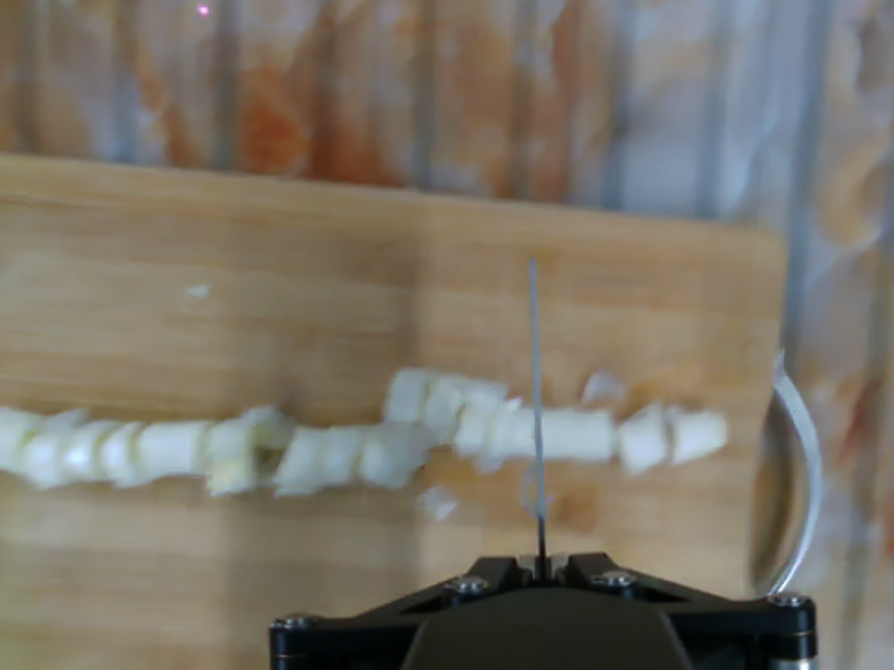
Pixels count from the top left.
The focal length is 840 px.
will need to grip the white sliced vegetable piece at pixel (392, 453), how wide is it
2.4 cm
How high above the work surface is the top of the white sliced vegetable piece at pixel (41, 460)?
3.9 cm
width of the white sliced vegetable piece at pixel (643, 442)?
2.2 cm
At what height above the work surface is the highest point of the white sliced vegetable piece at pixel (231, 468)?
3.5 cm
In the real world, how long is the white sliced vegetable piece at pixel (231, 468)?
3.0 cm
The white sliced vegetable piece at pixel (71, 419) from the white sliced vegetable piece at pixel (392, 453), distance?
12.8 cm
